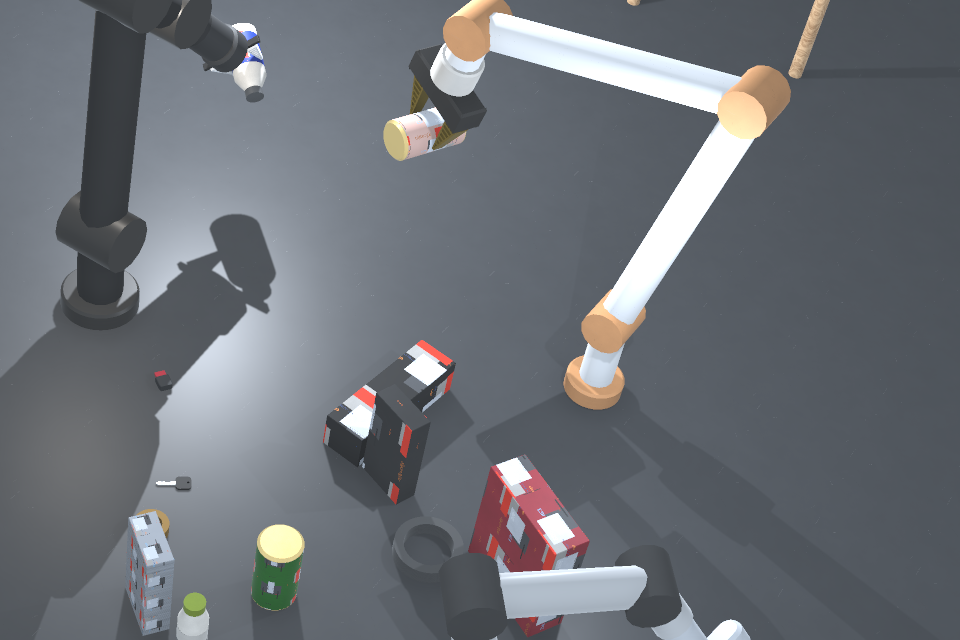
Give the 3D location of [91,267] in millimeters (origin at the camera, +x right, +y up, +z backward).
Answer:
(-610, 82, -2731)

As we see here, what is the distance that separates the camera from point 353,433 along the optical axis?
2.650 m

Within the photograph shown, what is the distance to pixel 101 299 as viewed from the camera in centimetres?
278.0

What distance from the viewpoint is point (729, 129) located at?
7.866ft

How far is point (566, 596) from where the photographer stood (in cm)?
200.1

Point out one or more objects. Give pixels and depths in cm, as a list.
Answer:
- box (526,529): 243.0 cm
- key (178,483): 260.4 cm

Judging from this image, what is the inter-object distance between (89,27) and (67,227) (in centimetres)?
78.2

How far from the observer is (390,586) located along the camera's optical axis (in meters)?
2.542

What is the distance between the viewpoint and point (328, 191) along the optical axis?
10.253 ft

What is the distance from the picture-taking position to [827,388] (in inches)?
117.61

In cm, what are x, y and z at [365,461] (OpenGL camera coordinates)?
(-17.6, -21.8, -267.5)

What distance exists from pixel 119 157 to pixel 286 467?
1.744 feet

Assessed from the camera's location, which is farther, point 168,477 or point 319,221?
point 319,221

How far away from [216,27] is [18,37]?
0.695 metres

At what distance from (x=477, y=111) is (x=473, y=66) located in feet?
0.251

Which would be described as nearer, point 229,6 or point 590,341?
point 590,341

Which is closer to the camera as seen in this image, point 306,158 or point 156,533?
point 156,533

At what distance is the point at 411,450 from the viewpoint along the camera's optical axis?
256.7 centimetres
